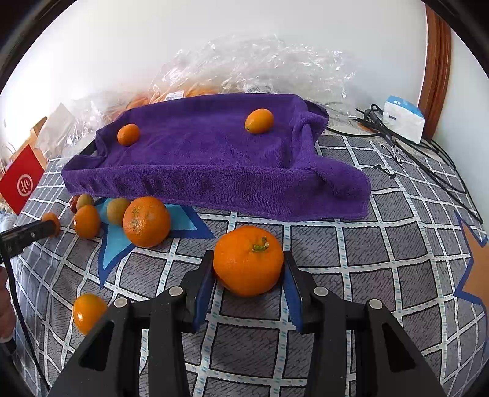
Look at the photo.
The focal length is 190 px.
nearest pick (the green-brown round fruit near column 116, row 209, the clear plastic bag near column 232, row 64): The green-brown round fruit.
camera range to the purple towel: 8.2 inches.
